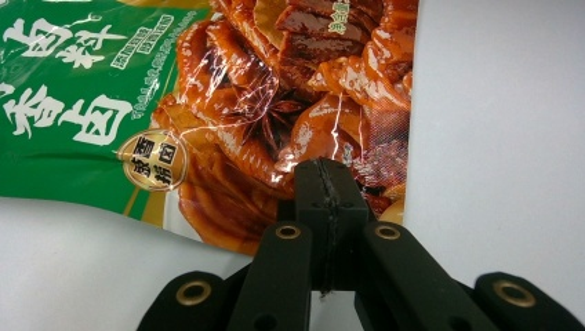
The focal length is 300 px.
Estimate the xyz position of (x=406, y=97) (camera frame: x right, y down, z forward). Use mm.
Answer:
(49, -29, 128)

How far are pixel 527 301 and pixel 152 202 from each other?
0.363 feet

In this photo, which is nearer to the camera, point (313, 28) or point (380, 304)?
point (380, 304)

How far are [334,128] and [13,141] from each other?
12.7 cm

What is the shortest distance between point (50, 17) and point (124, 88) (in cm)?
6.6

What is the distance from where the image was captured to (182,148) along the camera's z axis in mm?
115

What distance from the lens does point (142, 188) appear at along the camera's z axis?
0.111 m

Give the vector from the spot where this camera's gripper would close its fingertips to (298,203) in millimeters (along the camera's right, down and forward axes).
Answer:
(-8, 2, -37)

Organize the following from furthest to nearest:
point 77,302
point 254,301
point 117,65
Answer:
1. point 117,65
2. point 77,302
3. point 254,301

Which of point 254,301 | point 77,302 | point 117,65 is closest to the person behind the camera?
point 254,301

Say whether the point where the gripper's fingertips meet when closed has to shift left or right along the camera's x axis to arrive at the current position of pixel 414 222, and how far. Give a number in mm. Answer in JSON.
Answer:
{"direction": "right", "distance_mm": 37}

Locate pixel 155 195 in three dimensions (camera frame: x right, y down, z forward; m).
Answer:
(-0.051, 0.011, 0.111)

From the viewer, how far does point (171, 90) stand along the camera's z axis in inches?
4.89

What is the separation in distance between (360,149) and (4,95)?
0.150 metres

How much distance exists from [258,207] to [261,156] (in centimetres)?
1.9

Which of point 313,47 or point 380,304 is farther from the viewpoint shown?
point 313,47

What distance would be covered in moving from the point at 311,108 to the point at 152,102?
65 mm

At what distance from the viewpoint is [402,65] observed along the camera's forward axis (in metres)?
0.134

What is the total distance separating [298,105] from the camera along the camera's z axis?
12.2 centimetres

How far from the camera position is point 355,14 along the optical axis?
143 mm

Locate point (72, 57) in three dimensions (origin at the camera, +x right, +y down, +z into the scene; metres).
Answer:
(-0.099, -0.049, 0.133)

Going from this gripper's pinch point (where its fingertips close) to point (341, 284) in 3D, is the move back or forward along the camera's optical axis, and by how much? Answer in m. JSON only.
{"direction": "back", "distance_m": 0.038}

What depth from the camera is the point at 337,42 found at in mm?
135

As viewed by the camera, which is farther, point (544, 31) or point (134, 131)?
point (544, 31)

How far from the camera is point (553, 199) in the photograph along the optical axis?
116 millimetres

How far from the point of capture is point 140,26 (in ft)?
0.463

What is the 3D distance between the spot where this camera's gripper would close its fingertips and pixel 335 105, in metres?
0.034
